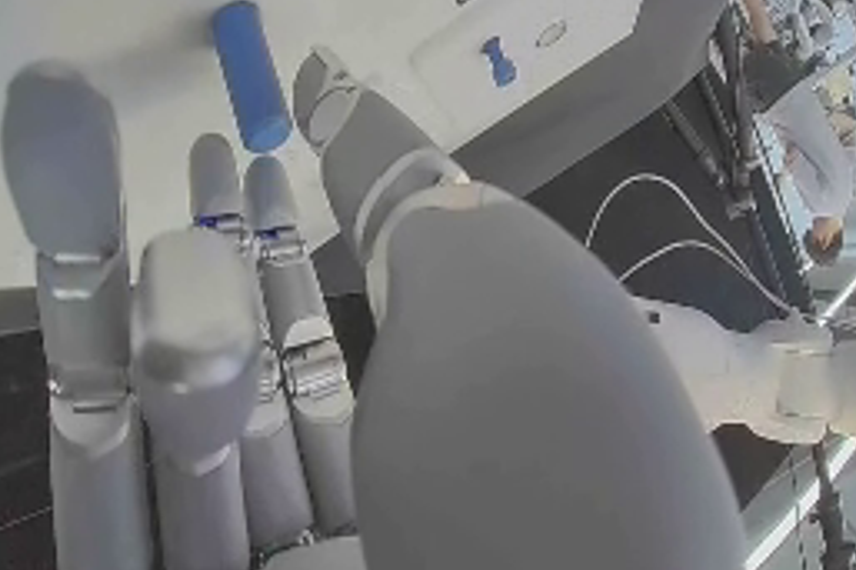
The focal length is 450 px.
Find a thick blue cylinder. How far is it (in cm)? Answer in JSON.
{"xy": [261, 108], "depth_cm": 12.1}
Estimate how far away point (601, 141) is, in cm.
63.6
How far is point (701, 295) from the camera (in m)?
0.67
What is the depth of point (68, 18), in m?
0.10
